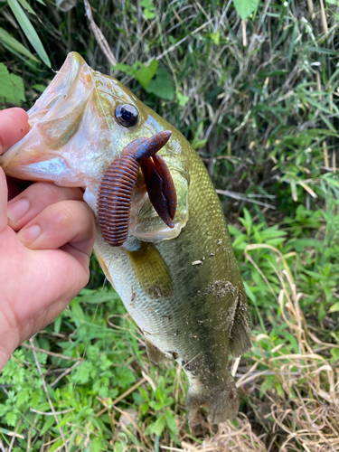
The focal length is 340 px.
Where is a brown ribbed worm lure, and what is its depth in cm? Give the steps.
Position in the image: (127, 183)
Edges: (105, 240), (166, 130)
Apparent size = √((166 − 105)² + (240 − 130)²) = 126 px
Physical size ≈ 7.8 cm
Distance = focal length × physical size / apparent size = 340 × 7.8 / 126 = 21.0 cm
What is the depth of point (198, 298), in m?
0.29
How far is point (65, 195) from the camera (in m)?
0.23
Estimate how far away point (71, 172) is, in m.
0.22
